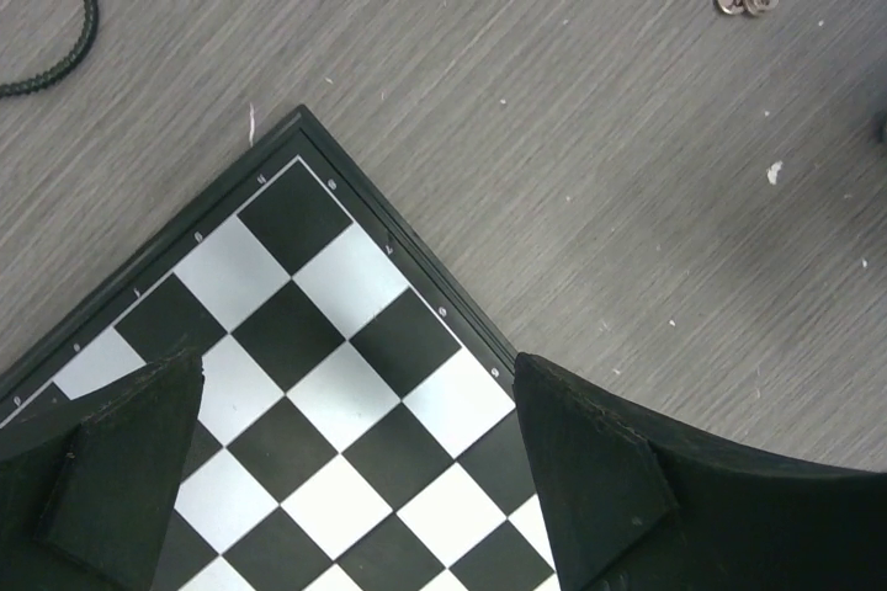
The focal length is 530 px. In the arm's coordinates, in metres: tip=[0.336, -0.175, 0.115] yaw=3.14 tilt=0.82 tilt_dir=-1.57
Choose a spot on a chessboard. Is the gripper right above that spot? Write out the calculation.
Chessboard: at (360, 491)
Where the gripper would land: (357, 329)
Offset right in the image: about 0.001 m
Offset up in the image: about -0.073 m
Image right, in the arm's axes = (cos(yaw), sin(yaw)) = (cos(3.14), sin(3.14)) = (-1.000, 0.002)
Image up, in the arm's axes = (-sin(yaw), cos(yaw)) = (-0.002, -1.000)
Move = offset right * image right + offset up * image up = 0.001 * (-1.000, 0.002) + (-0.073) * (-0.002, -1.000) = (-0.001, 0.073) m
Target = tip + move = (0.336, -0.175) + (-0.001, 0.073) = (0.335, -0.102) m
Length of the move = sqrt((-0.001)^2 + 0.073^2) = 0.073 m
Lined up (within 0.02 m)? 0.073 >= 0.02, so no
